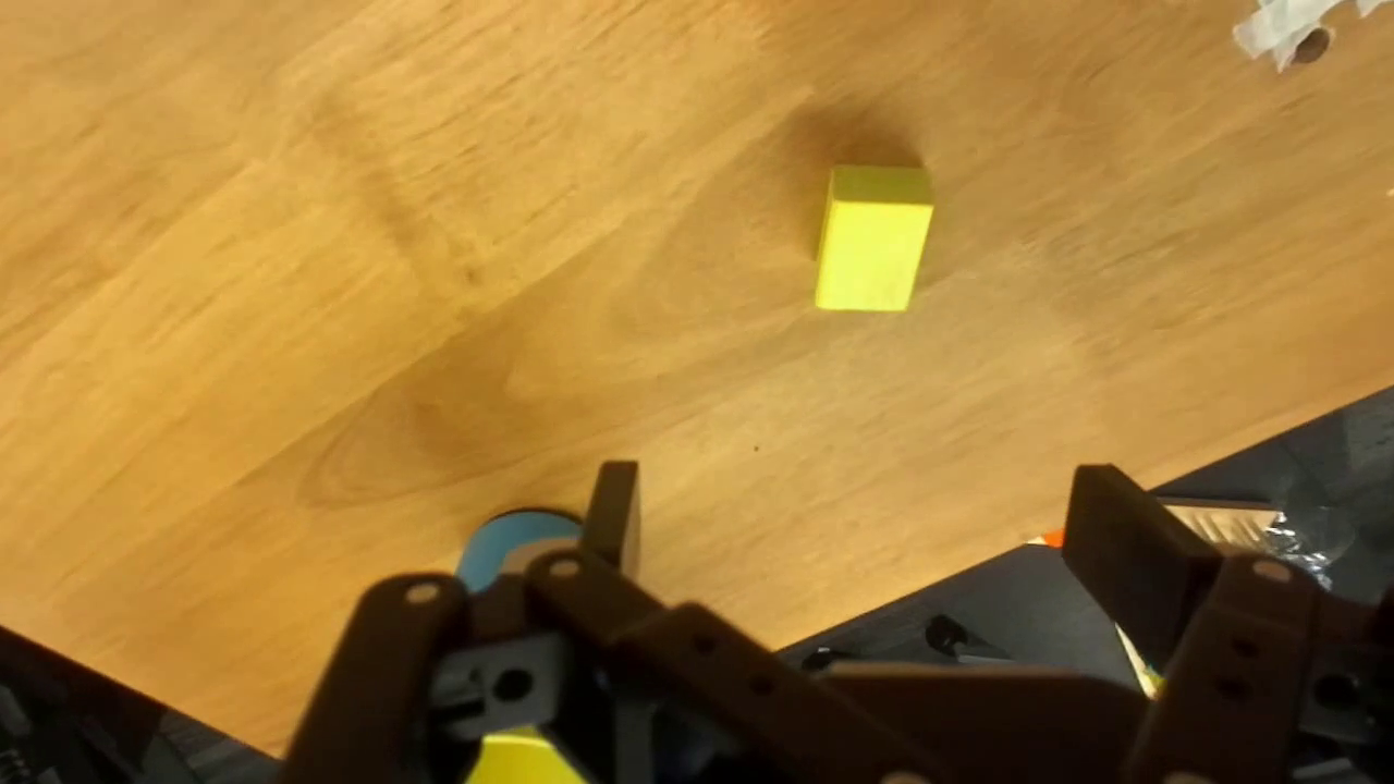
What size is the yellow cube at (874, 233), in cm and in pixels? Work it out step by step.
True size ≈ 4.3 cm
Edges: (862, 310), (886, 166)
Size in the image = √((886 - 862)² + (310 - 166)²) = 146 px
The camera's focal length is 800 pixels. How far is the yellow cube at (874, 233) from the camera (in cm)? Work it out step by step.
Distance from the camera = focal length · true size / size in the image = 800 · 4.3 / 146 = 23.6 cm
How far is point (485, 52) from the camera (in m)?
0.217
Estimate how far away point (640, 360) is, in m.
0.282
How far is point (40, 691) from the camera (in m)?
1.208
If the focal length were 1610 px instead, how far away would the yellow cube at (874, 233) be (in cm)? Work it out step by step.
Distance from the camera = focal length · true size / size in the image = 1610 · 4.3 / 146 = 47.4 cm
